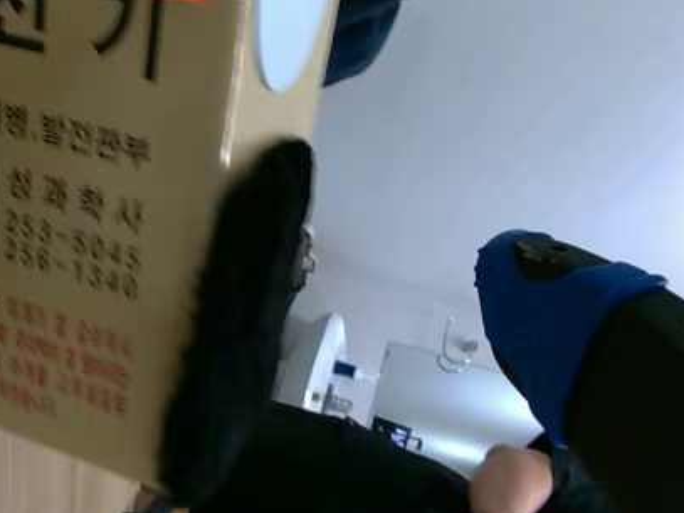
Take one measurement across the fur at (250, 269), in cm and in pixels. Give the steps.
Real span ≈ 10.1 cm
Edges: (192, 504), (282, 140)
Apparent span = √((282 − 192)² + (504 − 140)²) = 375 px
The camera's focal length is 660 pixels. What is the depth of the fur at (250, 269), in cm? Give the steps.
Depth = focal length × real span / apparent span = 660 × 10.1 / 375 = 17.8 cm
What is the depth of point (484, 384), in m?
2.510
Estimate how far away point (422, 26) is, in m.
1.336
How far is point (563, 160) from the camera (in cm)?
155.5
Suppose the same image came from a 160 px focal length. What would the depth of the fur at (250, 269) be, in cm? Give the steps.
Depth = focal length × real span / apparent span = 160 × 10.1 / 375 = 4.3 cm
